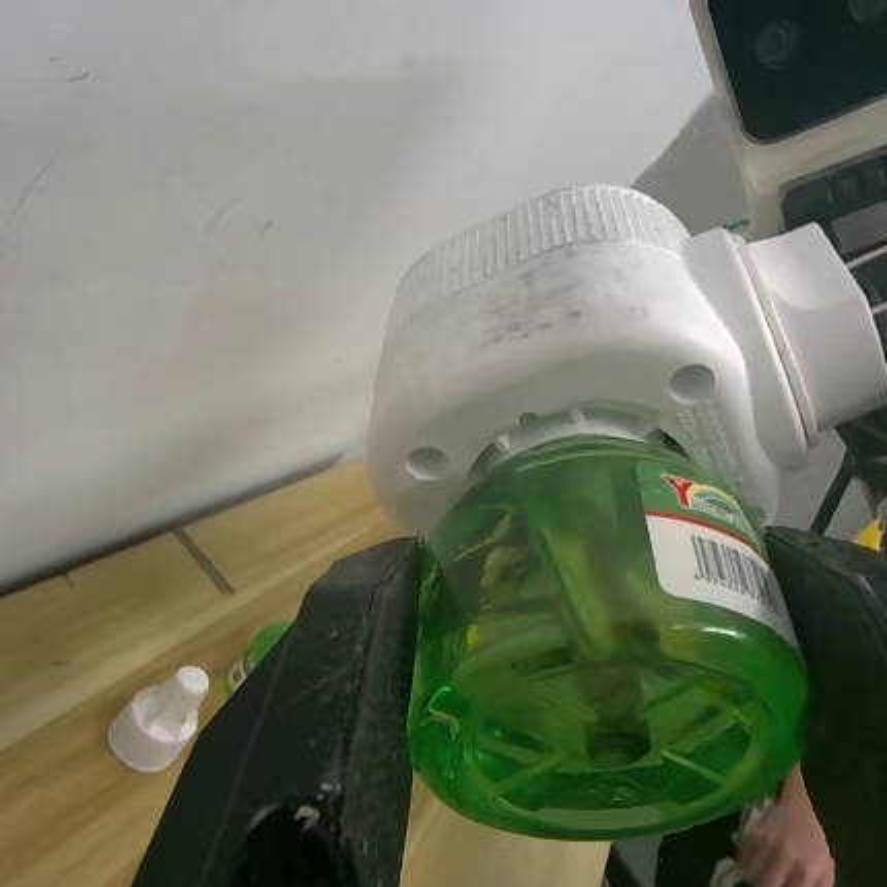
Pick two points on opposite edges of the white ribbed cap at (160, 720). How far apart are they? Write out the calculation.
Real size ≈ 4.4 cm
Opposite edges: (124, 761), (204, 672)
Apparent size = √((204 − 124)² + (761 − 672)²) = 120 px
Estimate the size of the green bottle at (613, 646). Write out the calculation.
Real size ≈ 4.6 cm
Opposite edges: (594, 837), (634, 441)
Apparent size = √((634 − 594)² + (837 − 441)²) = 398 px
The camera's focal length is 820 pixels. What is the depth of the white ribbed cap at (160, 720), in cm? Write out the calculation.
Distance from the camera = focal length × real size / apparent size = 820 × 4.4 / 120 = 30.1 cm
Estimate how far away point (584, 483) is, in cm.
8.8
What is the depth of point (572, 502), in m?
0.09
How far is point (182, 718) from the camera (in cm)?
31.9
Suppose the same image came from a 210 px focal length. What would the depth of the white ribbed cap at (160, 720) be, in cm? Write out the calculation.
Distance from the camera = focal length × real size / apparent size = 210 × 4.4 / 120 = 7.7 cm
